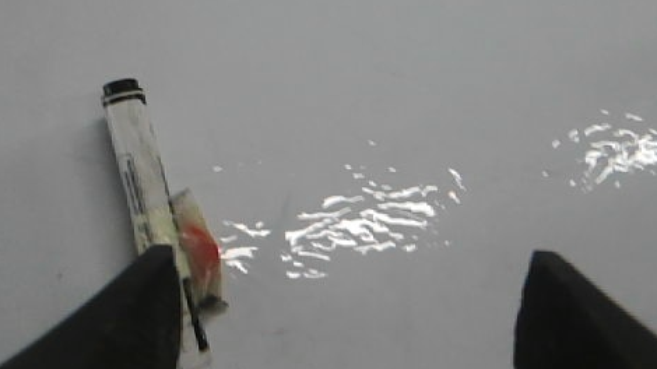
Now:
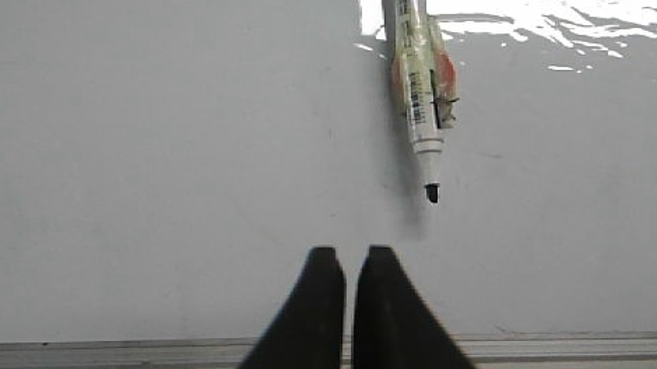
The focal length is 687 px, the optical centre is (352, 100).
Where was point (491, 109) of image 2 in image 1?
[265, 277]
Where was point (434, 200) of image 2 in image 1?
out of view
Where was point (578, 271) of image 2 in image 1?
out of view
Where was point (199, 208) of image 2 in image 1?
out of view
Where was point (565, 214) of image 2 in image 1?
out of view
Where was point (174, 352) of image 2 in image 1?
out of view
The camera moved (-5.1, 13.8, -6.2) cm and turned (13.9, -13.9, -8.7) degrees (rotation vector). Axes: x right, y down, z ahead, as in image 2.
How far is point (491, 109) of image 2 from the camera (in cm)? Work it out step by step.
Match in image 1: (265, 277)
Lens distortion: small
Corrected for the turn = (265, 277) rotated by (-13.9, 13.9, 8.7) degrees = (391, 465)
Disparity in y = 465 - 109 = 356 px
Pixels from centre = 465 - 100 = 365 px
Depth = (focal length × move down - pixels from centre × move ahead) / disparity = (687 × 13.8 - 365 × (-6.2)) / 356 = (9480.6 - (-2263)) / 356 = 11743.6 / 356 = 33.0 cm
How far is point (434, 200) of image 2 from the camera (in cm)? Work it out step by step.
Match in image 1: out of view, so can't triangulate
Estimated depth ≈ 29.2 cm
